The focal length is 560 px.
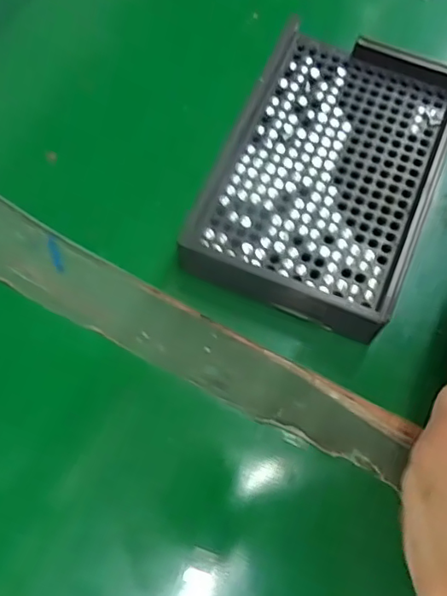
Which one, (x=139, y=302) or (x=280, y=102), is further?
(x=280, y=102)

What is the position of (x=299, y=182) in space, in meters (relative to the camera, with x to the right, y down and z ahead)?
(0.034, -0.051, 0.254)

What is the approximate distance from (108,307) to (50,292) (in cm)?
2.6

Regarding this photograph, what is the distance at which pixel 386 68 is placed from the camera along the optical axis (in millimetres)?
281

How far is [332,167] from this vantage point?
259 millimetres

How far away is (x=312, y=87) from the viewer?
27.6cm

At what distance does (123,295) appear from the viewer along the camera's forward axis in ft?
0.795

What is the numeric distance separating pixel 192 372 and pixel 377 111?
152mm

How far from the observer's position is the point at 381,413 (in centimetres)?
22.9

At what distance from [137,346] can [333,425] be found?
87mm

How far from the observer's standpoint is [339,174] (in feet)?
0.845

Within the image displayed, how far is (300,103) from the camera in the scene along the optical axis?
27.3 centimetres

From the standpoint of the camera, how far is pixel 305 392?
9.01 inches

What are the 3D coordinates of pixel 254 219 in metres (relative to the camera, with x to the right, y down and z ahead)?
(0.014, -0.033, 0.246)

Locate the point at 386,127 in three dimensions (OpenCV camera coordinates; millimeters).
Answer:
(76, -78, 268)

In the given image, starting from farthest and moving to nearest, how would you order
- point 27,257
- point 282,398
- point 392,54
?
1. point 392,54
2. point 27,257
3. point 282,398

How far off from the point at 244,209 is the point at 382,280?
66 mm

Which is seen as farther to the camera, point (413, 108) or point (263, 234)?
point (413, 108)

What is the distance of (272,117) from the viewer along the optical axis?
0.269 meters

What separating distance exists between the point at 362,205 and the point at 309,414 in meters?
0.095

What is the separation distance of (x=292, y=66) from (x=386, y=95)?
48mm

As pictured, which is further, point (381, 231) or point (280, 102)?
point (280, 102)

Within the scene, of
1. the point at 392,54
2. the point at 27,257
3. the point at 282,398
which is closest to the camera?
the point at 282,398
